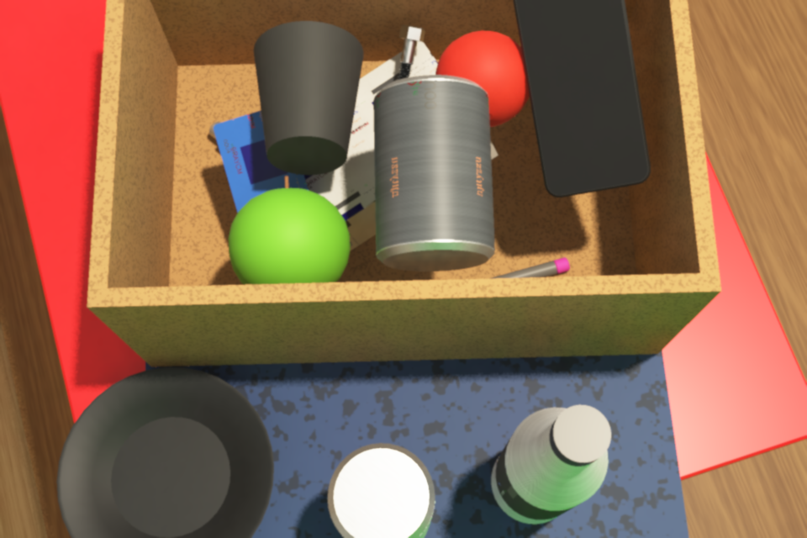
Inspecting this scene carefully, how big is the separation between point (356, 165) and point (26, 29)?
324 millimetres

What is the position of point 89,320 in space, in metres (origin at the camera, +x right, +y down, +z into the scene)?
(-0.238, 0.039, 0.819)

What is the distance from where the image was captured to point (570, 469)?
23.12 inches

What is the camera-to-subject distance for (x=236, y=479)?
776 mm

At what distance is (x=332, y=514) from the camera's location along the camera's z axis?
65.9 cm

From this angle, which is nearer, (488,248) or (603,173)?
(488,248)

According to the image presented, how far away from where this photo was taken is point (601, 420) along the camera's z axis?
563 mm

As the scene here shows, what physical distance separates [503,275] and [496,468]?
153mm

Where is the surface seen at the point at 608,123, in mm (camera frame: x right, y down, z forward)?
(135, -95, 709)

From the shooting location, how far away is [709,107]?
1.569 meters

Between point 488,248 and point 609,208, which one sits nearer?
point 488,248

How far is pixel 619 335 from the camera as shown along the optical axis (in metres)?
0.750

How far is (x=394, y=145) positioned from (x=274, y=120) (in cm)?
9.6

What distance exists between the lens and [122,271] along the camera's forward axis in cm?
68.5

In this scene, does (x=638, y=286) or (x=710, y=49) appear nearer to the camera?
(x=638, y=286)

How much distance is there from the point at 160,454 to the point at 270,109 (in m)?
0.265

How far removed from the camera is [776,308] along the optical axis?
148.0 cm

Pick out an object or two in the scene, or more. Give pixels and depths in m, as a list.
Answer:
- bolt (409, 48): 0.777 m
